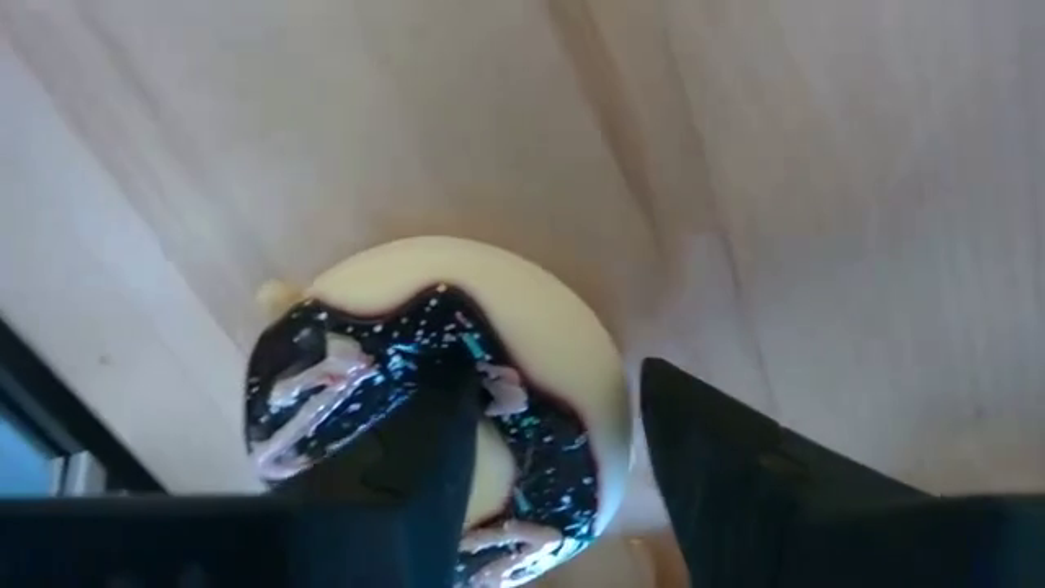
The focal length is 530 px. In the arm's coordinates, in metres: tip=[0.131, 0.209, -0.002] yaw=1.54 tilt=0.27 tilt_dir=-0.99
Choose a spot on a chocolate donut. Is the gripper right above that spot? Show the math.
Chocolate donut: pixel (433, 309)
Where the gripper would land: (571, 385)
Gap right in the picture ≈ -0.024 m
Gap up in the picture ≈ 0.021 m
Picture right, in the arm's axes = (cos(yaw), sin(yaw)) = (cos(1.54), sin(1.54)) = (0.031, 1.000)
Picture up, in the arm's axes = (-sin(yaw), cos(yaw)) = (-1.000, 0.031)
Move = gap right × picture right + gap up × picture up = -0.024 × (0.031, 1.000) + 0.021 × (-1.000, 0.031) = (-0.022, -0.023) m
Target = tip + move = (0.131, 0.209) + (-0.022, -0.023) = (0.109, 0.186) m
Length of the move = √((-0.022)² + (-0.023)²) = 0.032 m
Lined up (within 0.02 m)? 0.032 ≥ 0.02, so no
